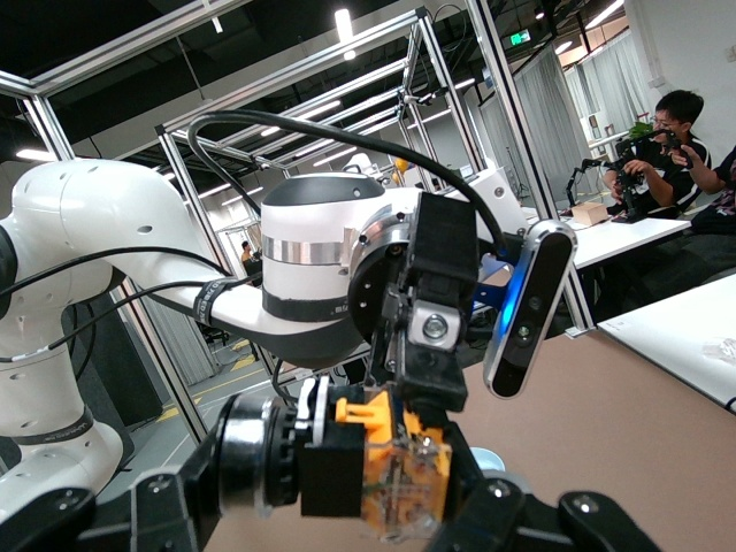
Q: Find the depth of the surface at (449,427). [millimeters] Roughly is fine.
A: That's 143 millimetres.
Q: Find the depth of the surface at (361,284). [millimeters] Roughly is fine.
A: That's 228 millimetres.
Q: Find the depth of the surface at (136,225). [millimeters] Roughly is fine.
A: That's 414 millimetres.
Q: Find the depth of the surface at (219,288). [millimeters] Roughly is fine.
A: That's 376 millimetres.
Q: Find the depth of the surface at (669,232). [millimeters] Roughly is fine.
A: That's 1912 millimetres.
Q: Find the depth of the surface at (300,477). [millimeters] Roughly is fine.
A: That's 115 millimetres.
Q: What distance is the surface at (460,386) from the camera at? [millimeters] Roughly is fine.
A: 137 millimetres or so.
